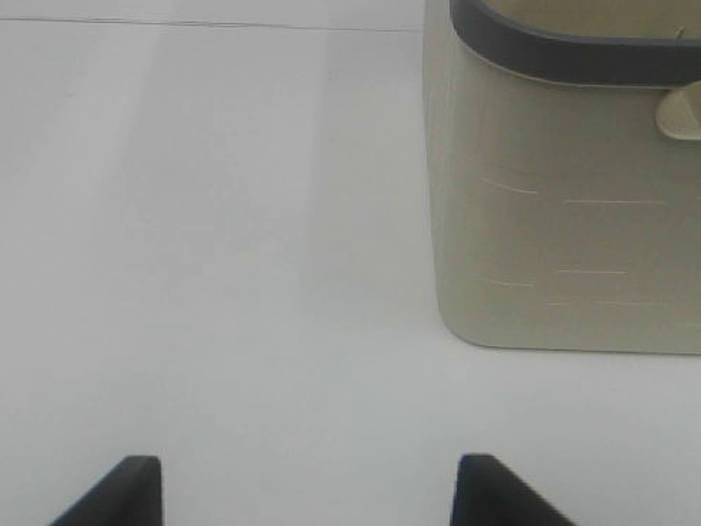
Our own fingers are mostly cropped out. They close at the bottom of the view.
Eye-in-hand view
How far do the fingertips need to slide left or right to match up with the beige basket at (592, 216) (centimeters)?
13.8 cm right
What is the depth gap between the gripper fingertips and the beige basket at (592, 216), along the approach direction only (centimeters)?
around 22.8 cm
